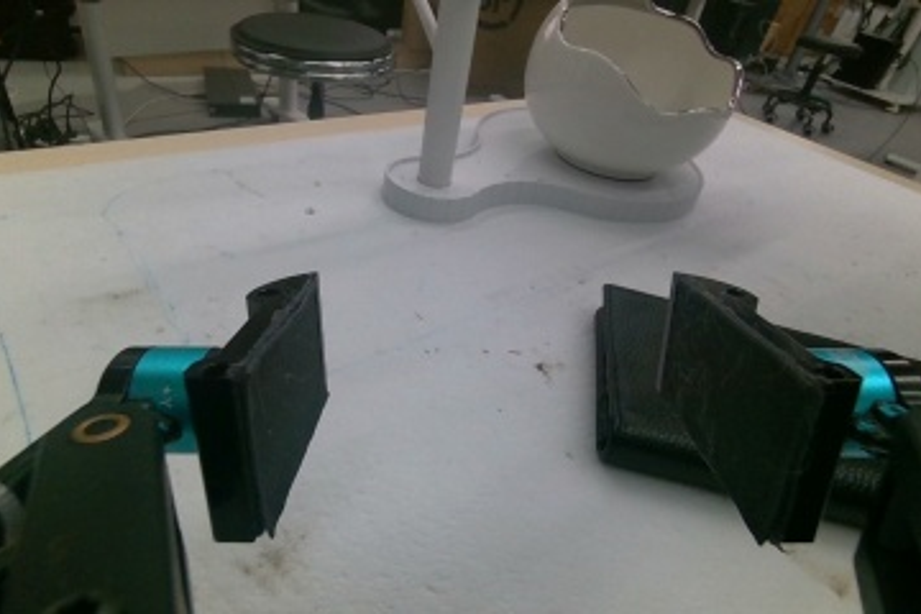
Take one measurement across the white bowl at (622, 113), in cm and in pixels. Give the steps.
Actual span ~ 12.4 cm
Edge pixels: (533, 50), (719, 130)
Apparent span = sqrt((719 - 533)**2 + (130 - 50)**2) = 202 px
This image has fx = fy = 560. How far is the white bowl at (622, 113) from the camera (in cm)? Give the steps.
Distance = focal length * actual span / apparent span = 560 * 12.4 / 202 = 34.4 cm
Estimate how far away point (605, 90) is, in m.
0.318
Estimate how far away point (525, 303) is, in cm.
26.9
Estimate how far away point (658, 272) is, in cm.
31.1
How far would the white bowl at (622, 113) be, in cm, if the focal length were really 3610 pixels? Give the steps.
Distance = focal length * actual span / apparent span = 3610 * 12.4 / 202 = 221.6 cm
